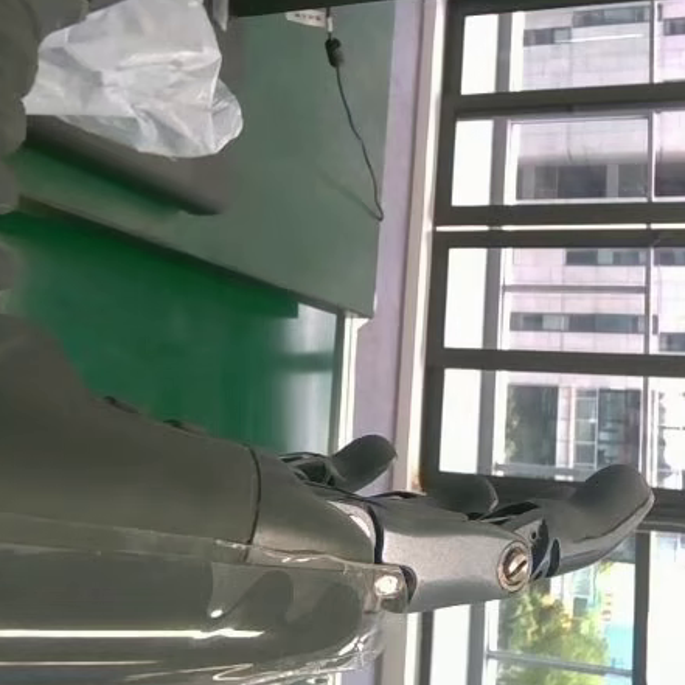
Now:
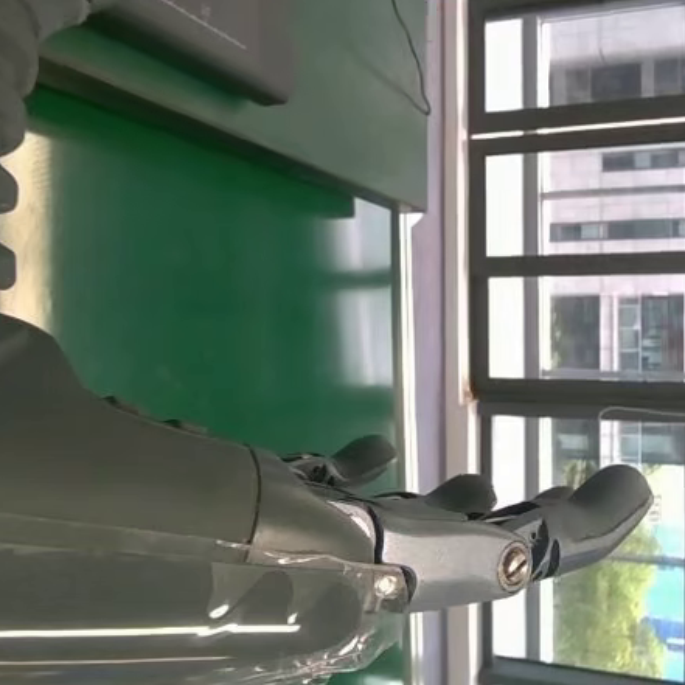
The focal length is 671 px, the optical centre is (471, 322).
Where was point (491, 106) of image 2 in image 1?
[458, 200]
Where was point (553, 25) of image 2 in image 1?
[523, 127]
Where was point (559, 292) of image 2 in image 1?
[517, 381]
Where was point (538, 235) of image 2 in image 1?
[498, 326]
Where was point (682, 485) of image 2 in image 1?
[632, 586]
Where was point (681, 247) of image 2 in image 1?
[638, 344]
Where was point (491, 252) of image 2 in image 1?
[449, 342]
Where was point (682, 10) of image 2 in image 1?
[645, 122]
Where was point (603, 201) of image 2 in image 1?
[564, 295]
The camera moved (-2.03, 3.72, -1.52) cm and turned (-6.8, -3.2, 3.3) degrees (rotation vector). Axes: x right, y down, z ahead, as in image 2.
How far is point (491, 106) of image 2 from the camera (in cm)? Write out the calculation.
Match in image 1: (458, 200)
Lens distortion: small
Corrected for the turn = (458, 200) rotated by (6.8, 3.2, -3.3) degrees = (486, 115)
Disparity in y = 115 - 106 = 9 px, too small to triangulate
Estimated depth ≈ 296.5 cm
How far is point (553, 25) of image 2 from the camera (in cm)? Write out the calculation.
Match in image 1: (523, 127)
Lens distortion: small
Corrected for the turn = (523, 127) rotated by (6.8, 3.2, -3.3) degrees = (550, 32)
Disparity in y = 32 - 25 = 7 px, too small to triangulate
Estimated depth ≈ 289.4 cm
